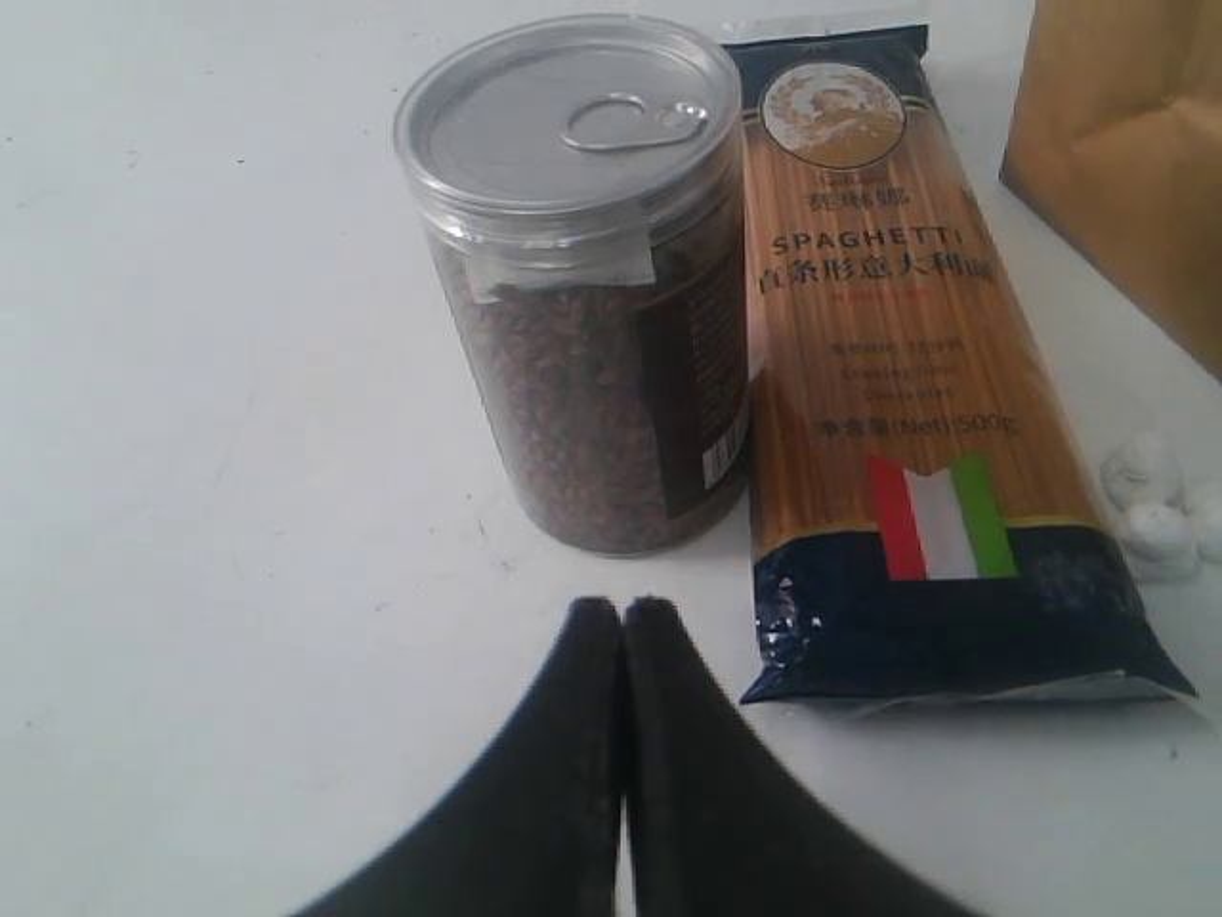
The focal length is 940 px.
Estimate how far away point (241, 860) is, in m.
0.221
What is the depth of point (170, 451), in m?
0.313
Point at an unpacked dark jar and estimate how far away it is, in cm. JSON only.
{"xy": [569, 148], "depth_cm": 19.2}
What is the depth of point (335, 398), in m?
0.321
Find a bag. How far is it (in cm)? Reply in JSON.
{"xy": [1114, 153], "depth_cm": 28.4}
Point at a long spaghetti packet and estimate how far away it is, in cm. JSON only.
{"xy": [940, 558], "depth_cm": 22.3}
